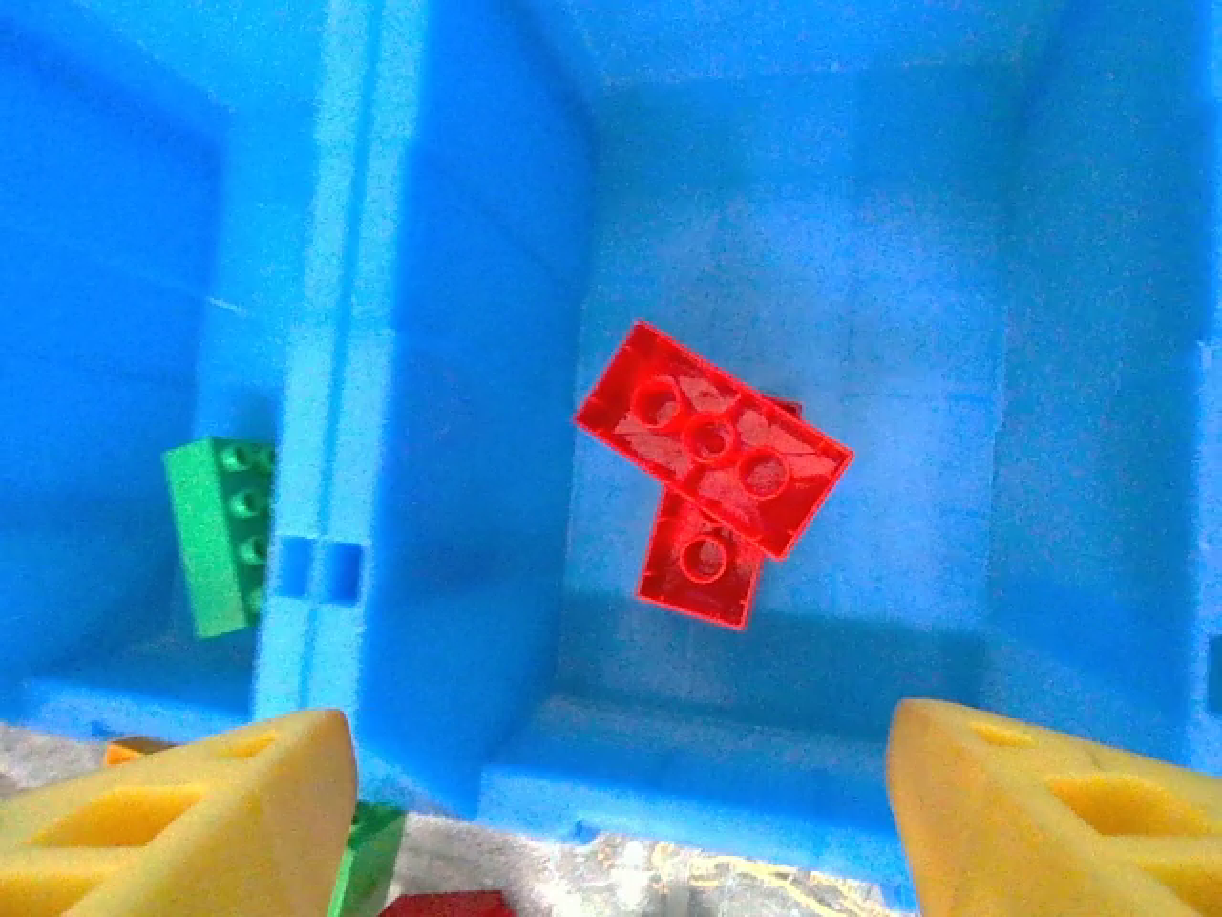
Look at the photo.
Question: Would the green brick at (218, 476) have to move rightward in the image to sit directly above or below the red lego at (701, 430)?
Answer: Yes.

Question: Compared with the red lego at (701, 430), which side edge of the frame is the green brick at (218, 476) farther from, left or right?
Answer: Right.

